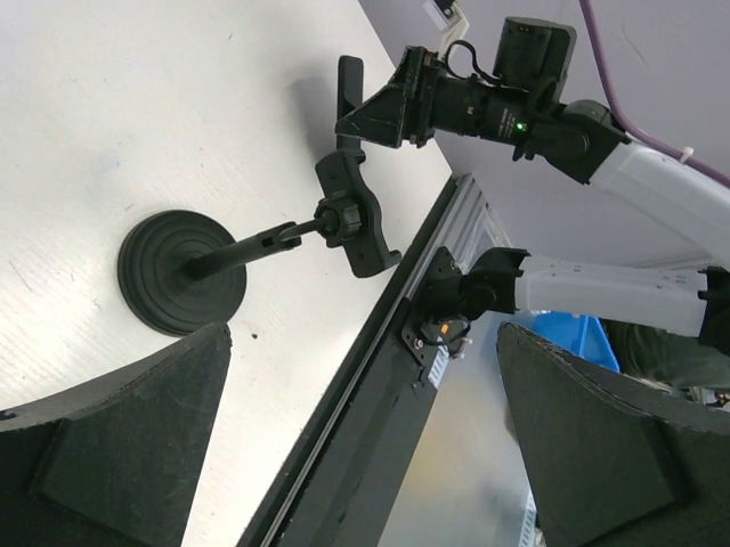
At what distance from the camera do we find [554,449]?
103 millimetres

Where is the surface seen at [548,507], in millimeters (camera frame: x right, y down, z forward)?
(44, 55, 107)

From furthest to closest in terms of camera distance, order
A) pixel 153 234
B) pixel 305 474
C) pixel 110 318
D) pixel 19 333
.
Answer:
1. pixel 305 474
2. pixel 153 234
3. pixel 110 318
4. pixel 19 333

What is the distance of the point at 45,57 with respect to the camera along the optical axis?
339 mm

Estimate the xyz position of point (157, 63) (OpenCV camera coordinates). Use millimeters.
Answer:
(-193, -200, 408)

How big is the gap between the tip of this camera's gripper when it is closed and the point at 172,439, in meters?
0.066

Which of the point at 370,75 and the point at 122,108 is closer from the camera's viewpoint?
the point at 122,108

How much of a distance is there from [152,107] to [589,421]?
0.431 metres

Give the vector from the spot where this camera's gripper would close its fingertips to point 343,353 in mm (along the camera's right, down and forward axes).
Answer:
(-26, 69, 377)

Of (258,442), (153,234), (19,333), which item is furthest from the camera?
(258,442)

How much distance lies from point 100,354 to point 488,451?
598mm

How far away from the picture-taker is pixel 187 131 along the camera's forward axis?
0.419 metres

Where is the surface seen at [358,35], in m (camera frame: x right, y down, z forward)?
(-0.013, -0.360, 0.653)

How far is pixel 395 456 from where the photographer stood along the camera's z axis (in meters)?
0.552

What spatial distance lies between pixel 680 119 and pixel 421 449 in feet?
1.944

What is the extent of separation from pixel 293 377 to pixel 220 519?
0.143 meters

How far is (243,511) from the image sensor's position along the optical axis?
39.9cm

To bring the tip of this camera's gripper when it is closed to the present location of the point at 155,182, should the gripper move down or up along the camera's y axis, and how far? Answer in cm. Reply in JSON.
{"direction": "up", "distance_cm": 10.3}

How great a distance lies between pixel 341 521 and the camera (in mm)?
474

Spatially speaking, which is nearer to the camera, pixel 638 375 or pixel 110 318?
pixel 110 318

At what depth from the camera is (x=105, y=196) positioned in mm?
355

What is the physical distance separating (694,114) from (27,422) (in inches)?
31.40

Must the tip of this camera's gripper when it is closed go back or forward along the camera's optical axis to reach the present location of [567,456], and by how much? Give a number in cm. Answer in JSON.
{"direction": "back", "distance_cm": 5.3}

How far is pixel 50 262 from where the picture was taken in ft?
1.051

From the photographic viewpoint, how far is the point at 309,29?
1.879 ft

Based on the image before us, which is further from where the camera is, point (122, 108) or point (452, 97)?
point (452, 97)

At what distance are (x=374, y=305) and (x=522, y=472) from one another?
1.519 ft
